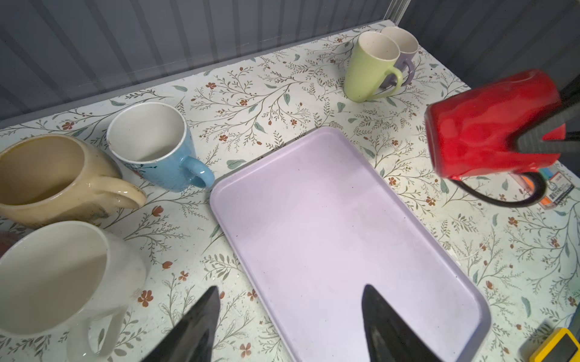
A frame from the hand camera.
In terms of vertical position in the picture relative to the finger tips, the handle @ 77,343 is further down.
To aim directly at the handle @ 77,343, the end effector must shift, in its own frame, down.
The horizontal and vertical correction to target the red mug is 175 mm right and 47 mm up.
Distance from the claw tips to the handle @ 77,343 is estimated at 186 mm.
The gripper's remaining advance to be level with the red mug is 130 mm.
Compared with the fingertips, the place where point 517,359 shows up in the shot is lower.
